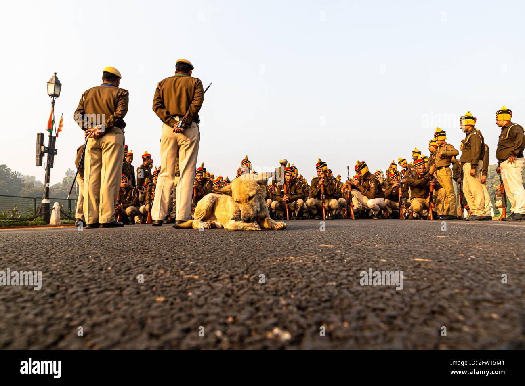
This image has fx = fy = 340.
the khaki uniform shirt @ (x=102, y=108) measured width: 0.59 m
3D distance between the stray dog lying on road @ (x=235, y=207) and the beige trousers @ (x=168, y=171): 0.90 m
